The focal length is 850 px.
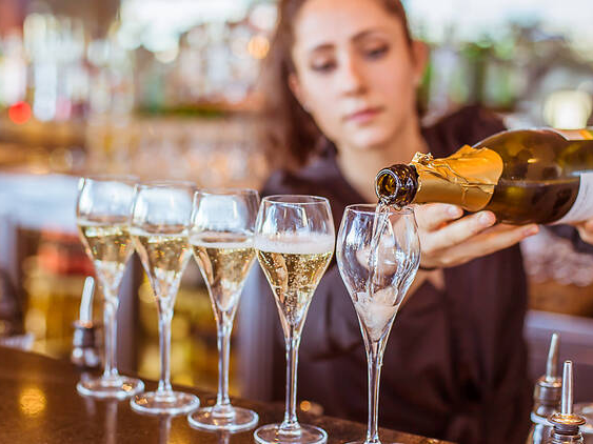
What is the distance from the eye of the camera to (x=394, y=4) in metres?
1.59

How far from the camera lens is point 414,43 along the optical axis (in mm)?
1714

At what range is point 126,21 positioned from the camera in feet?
14.4

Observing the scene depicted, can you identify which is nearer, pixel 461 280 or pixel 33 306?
pixel 461 280

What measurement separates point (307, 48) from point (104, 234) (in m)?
0.62

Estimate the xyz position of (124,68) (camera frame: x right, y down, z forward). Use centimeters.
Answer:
(-76, -67, 372)

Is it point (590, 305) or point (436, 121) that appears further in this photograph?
point (590, 305)

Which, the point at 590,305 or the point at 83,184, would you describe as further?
the point at 590,305

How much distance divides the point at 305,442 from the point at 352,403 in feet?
2.68

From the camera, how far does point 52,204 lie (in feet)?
9.90

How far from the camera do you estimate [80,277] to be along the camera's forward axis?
331 centimetres

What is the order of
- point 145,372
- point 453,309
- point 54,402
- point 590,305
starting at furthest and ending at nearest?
1. point 145,372
2. point 590,305
3. point 453,309
4. point 54,402

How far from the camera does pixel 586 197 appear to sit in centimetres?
113

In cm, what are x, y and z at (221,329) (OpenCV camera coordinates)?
(-9, 13, 99)

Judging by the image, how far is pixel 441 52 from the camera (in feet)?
10.8

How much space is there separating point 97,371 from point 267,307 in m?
1.39

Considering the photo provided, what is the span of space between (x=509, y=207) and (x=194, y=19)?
133 inches

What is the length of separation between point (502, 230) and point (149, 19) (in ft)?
12.0

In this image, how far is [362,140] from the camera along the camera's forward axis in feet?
4.90

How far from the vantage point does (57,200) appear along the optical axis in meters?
3.01

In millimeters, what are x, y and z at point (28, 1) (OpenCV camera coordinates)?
(-1661, -1370, 5246)

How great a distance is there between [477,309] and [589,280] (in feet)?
2.86

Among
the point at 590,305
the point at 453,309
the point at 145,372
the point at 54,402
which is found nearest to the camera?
the point at 54,402
